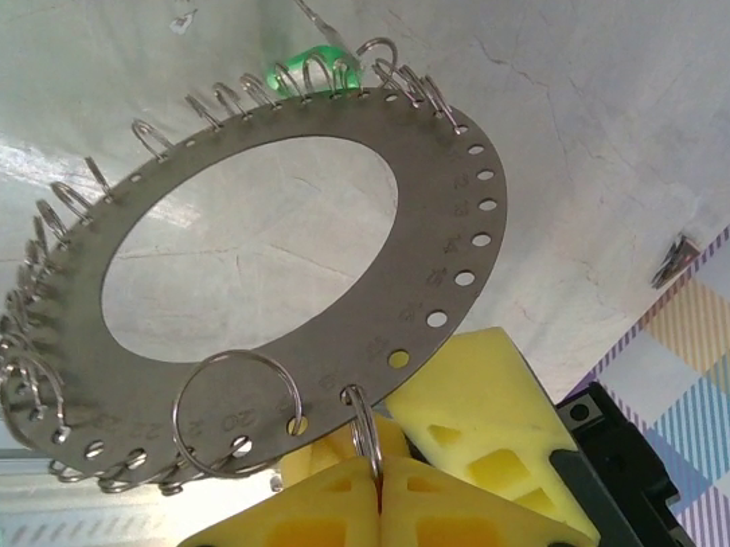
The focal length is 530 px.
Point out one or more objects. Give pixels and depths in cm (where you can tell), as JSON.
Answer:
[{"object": "keyring", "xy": [449, 229]}, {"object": "table", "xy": [624, 122], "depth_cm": 36.2}]

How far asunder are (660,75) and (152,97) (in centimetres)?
32.4

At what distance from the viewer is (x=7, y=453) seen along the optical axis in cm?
27.0

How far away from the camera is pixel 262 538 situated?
0.215 ft

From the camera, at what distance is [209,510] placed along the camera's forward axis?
392 mm

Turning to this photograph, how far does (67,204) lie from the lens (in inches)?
8.06

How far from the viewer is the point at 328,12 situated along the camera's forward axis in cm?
21.6

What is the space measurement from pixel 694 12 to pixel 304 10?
0.267 m

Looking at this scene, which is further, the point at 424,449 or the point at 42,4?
the point at 42,4

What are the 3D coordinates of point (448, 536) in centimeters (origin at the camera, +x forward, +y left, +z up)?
(7.0, -1.1, -3.6)

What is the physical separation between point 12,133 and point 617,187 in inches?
15.39

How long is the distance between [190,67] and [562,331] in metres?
0.434

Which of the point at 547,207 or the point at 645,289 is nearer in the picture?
the point at 547,207

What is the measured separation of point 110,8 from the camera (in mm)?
179

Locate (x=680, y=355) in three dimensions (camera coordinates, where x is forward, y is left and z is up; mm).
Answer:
(638, -391, -101)

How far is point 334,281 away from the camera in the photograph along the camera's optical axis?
31.2 cm

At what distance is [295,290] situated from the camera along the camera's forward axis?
0.302m

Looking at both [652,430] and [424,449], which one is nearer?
[424,449]
